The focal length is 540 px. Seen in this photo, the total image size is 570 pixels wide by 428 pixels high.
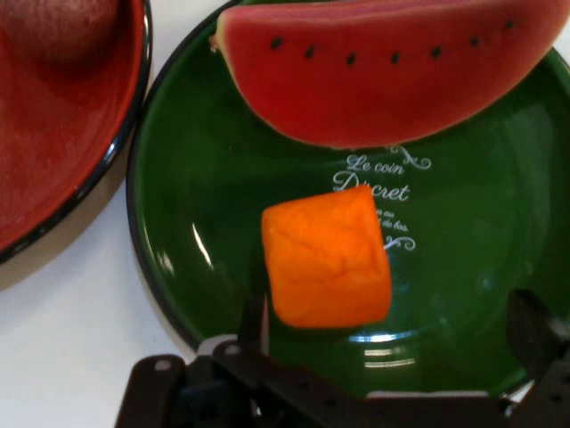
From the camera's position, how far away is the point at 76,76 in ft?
0.965

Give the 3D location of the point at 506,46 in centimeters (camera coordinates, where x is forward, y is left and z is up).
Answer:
(23.6, -9.6, 7.2)

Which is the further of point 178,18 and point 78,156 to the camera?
point 178,18

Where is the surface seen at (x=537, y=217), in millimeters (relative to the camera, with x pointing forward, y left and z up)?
(271, -126, -2)

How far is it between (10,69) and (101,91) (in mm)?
52

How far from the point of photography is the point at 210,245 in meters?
0.267

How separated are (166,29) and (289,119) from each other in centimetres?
10.6

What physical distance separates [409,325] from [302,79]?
12.6 centimetres

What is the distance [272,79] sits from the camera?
23.1 cm

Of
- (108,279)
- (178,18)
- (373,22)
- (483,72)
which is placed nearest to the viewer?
(373,22)

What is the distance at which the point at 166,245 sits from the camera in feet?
0.818

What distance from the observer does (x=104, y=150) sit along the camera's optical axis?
246mm

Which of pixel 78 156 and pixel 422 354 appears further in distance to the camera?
pixel 78 156

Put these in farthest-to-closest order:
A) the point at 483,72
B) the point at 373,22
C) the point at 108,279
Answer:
the point at 108,279 > the point at 483,72 > the point at 373,22

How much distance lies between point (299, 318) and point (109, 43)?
0.179 m

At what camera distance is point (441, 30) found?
0.225m

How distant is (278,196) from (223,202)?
0.028m

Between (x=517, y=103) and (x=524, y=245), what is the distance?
73 mm

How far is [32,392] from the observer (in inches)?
10.01

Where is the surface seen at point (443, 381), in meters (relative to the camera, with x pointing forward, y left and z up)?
(0.244, -0.071, -0.075)

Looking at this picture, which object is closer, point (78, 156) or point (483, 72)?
point (483, 72)

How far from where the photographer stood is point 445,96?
255 millimetres

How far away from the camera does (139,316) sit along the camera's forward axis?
26.3 centimetres
